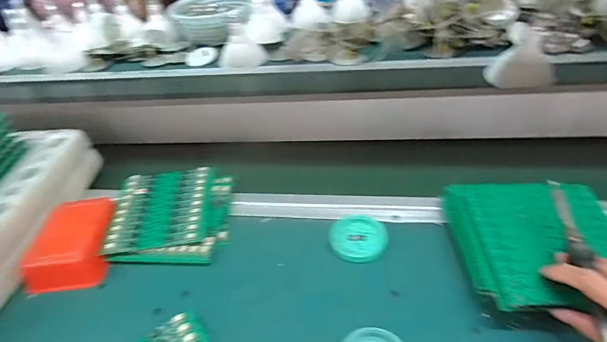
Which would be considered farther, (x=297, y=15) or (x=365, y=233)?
(x=297, y=15)

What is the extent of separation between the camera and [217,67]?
935 mm

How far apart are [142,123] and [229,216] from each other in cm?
33.2

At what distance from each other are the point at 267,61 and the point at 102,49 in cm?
51.2

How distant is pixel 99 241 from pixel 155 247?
7.6 centimetres

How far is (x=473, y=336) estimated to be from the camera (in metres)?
0.37

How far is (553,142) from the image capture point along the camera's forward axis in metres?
0.57

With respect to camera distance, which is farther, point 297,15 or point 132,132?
point 297,15

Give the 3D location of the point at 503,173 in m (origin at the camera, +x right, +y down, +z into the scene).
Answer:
(0.338, 0.005, 0.631)

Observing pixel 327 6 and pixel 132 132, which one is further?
pixel 327 6

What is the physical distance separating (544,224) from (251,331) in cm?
35.3

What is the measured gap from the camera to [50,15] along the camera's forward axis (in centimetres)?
114.5

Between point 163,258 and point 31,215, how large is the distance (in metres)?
0.20

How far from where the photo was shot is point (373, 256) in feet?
1.48

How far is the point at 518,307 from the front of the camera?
1.112 ft

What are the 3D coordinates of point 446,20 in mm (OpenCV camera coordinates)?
(324, -341, 846)

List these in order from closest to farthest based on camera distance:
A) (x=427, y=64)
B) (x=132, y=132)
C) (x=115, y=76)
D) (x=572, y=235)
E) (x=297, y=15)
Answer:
(x=572, y=235) < (x=132, y=132) < (x=427, y=64) < (x=115, y=76) < (x=297, y=15)

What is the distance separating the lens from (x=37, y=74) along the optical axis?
3.440ft

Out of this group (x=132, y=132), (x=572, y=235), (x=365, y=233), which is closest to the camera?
(x=572, y=235)

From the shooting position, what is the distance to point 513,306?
0.34m

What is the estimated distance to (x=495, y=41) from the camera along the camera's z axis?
835 mm

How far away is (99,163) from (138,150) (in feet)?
0.35

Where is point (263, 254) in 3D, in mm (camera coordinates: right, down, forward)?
(-53, 112, 497)
